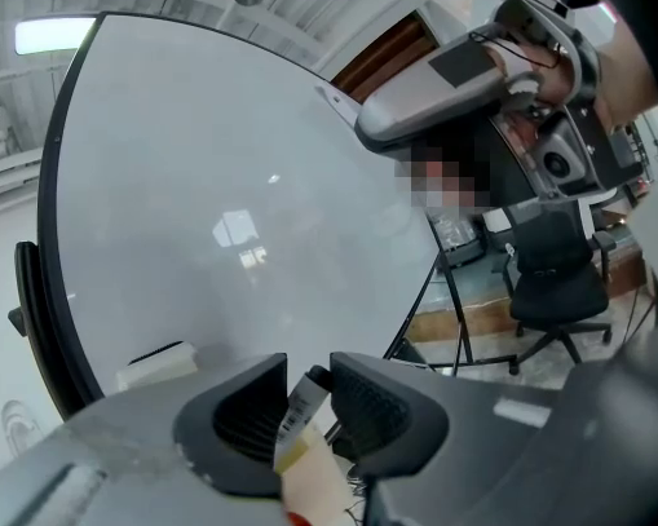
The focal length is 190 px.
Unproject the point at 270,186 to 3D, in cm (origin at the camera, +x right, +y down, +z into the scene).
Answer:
(-8.4, -11.3, 26.5)

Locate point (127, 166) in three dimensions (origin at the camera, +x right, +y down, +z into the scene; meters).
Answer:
(-0.198, -0.097, 0.120)

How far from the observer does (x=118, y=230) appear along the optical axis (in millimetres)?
110

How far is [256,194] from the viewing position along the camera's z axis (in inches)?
9.53

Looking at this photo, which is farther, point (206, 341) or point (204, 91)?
point (204, 91)

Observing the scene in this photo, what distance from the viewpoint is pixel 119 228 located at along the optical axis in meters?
0.112

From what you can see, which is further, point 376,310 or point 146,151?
point 376,310

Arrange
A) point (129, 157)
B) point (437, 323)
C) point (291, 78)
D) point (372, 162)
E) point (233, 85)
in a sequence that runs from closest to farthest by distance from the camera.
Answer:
1. point (129, 157)
2. point (233, 85)
3. point (291, 78)
4. point (372, 162)
5. point (437, 323)

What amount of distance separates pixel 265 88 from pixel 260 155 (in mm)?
223

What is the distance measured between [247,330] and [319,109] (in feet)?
1.917

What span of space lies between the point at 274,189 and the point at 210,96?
0.647ft

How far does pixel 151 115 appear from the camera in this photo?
0.468ft

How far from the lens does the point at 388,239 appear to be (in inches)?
19.99

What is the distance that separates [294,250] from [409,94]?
22.4cm

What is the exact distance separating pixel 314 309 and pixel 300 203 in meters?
0.166

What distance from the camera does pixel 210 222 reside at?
0.184 m

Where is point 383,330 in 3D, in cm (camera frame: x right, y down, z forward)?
(10.9, 13.3, 38.0)

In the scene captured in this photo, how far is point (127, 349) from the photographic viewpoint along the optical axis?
9.8cm

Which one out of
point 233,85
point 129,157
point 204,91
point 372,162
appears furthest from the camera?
point 372,162

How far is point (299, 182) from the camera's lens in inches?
12.34

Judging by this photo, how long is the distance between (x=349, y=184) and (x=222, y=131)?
300mm

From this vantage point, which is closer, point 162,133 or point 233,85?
point 162,133

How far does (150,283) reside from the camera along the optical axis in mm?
126
